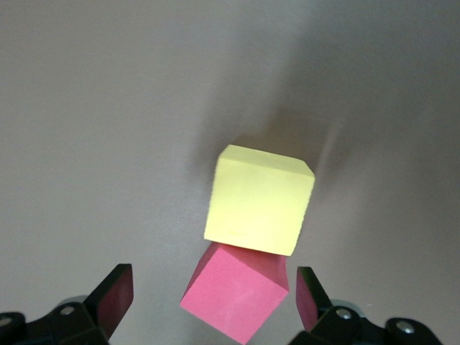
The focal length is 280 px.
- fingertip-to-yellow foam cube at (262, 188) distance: 6 centimeters
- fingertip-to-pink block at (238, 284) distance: 4 centimeters
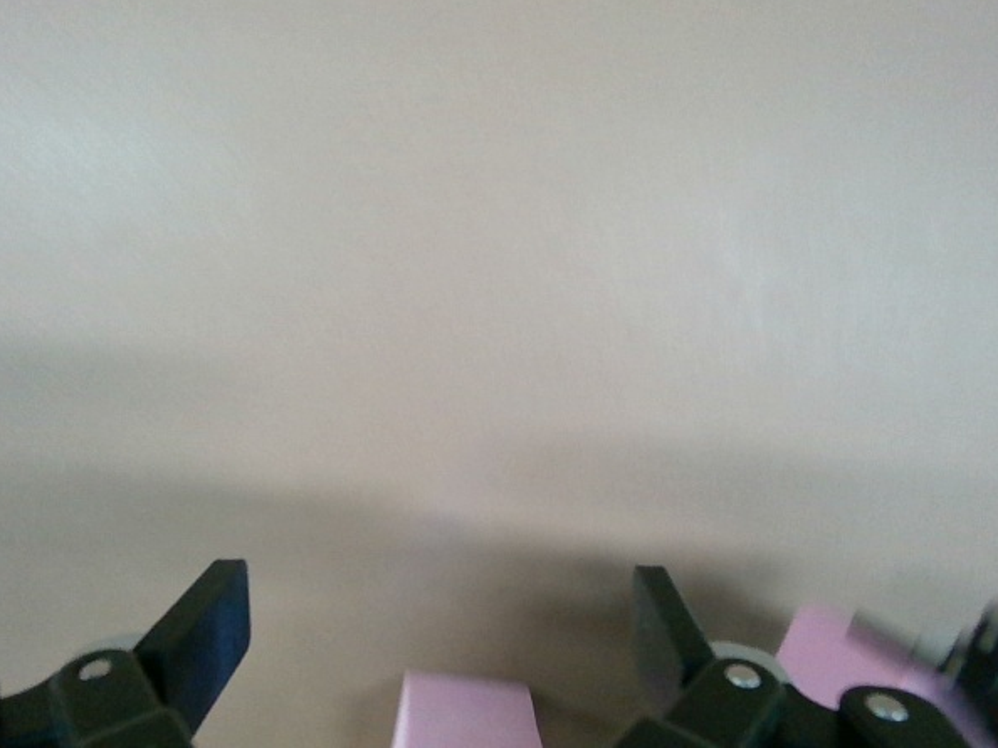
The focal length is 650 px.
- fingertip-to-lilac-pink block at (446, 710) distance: 16 centimeters
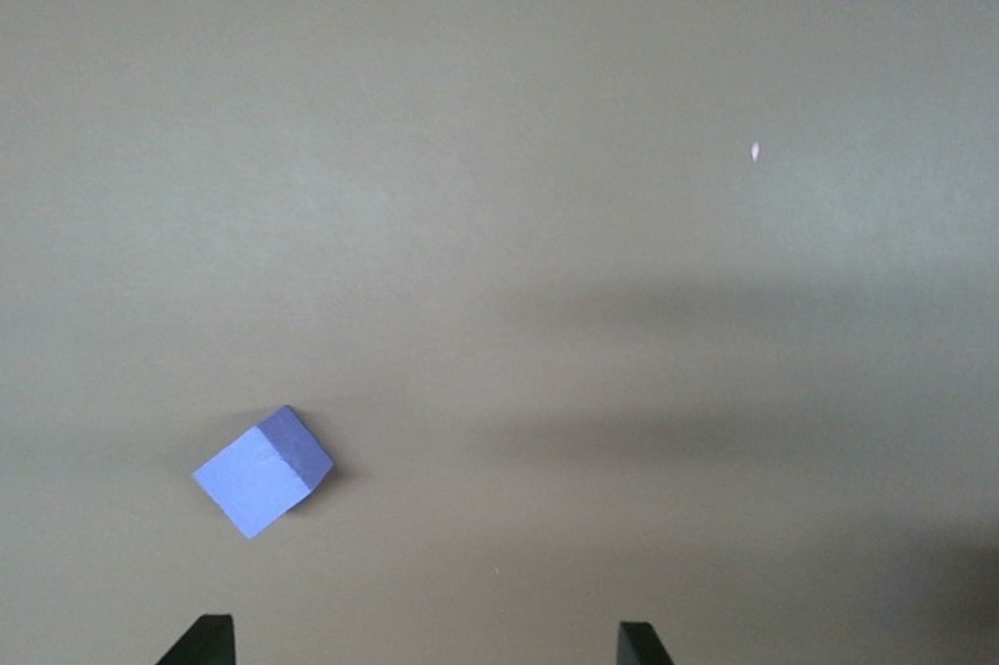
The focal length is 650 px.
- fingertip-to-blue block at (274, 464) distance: 29 centimeters
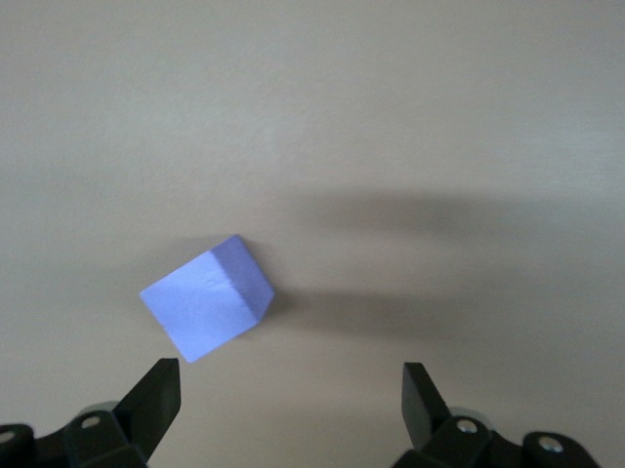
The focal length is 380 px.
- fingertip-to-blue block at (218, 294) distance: 10 centimeters
